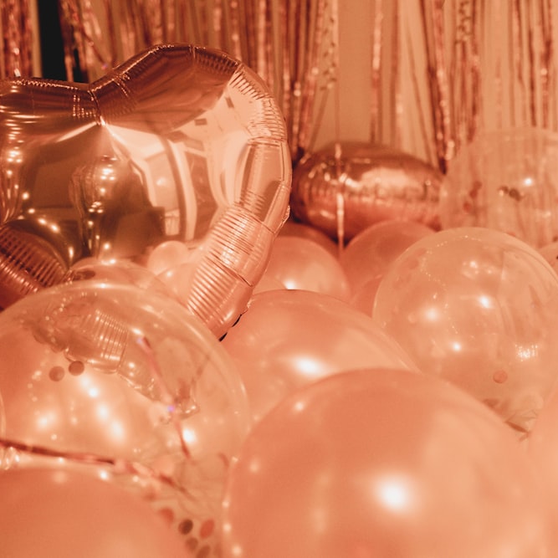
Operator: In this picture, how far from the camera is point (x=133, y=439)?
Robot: Point (x=133, y=439) sits about 1.05 m away.
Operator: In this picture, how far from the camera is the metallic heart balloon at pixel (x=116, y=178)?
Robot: The metallic heart balloon at pixel (x=116, y=178) sits about 1.24 m away.
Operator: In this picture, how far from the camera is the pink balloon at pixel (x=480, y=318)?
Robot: The pink balloon at pixel (x=480, y=318) sits about 1.39 m away.
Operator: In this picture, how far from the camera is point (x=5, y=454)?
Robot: Point (x=5, y=454) sits about 1.05 m away.
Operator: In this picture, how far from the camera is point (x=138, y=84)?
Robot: Point (x=138, y=84) sits about 1.28 m away.
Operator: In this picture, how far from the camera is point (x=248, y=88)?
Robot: Point (x=248, y=88) sits about 1.30 m away.
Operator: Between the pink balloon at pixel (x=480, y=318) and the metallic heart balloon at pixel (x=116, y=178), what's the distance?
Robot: Just about 0.51 m.
